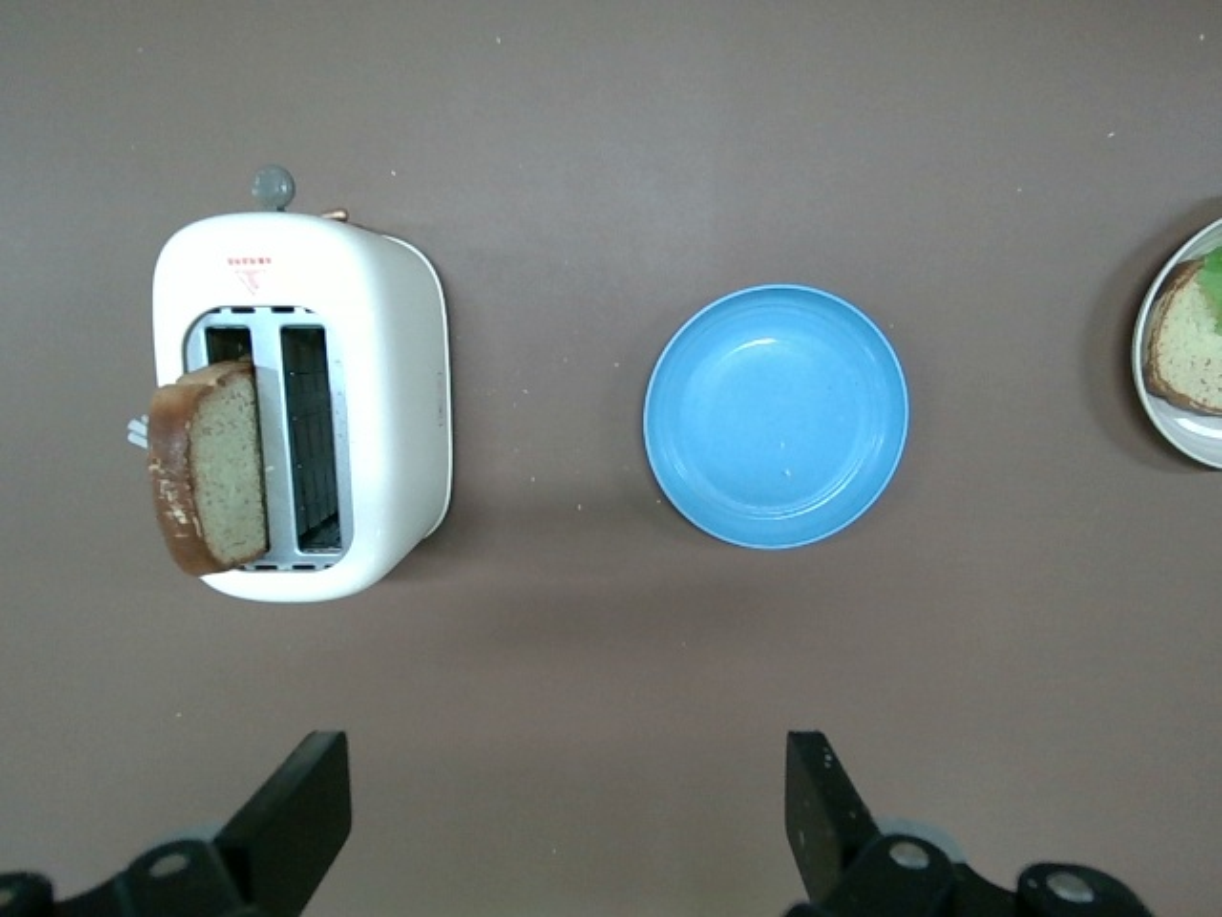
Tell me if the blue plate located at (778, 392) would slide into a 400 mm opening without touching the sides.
Yes
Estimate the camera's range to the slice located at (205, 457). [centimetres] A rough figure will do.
The camera is 36 cm from the slice located at (205, 457).
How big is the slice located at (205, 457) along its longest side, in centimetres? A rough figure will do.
Roughly 10 cm at its longest.
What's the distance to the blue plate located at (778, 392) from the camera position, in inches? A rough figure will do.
Looks like 22 in.
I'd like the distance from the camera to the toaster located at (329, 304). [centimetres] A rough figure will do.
Around 40 cm.
